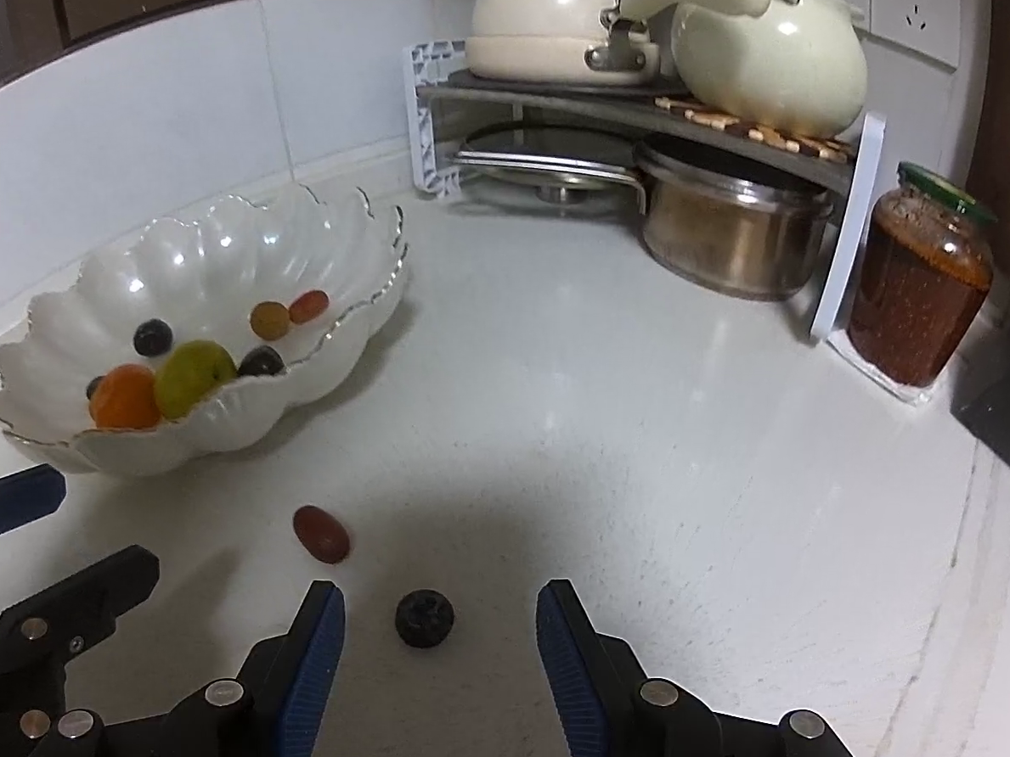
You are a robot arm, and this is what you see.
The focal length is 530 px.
Input: If you ran a tape measure from the lens to each object, which of the dark round berry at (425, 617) or the blueberry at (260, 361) would give the larger reading?
Output: the blueberry
Input: Making a collage where they overlap and the real depth order is kept, which of the dark round berry or the blueberry goes in front?
Output: the dark round berry
Input: If the blueberry were packed so it is in the same image column as the dark round berry, would that mean pushing it left?
Output: no
Input: If this photo were flipped left to right, which half would the blueberry appear in, left or right?
Output: right
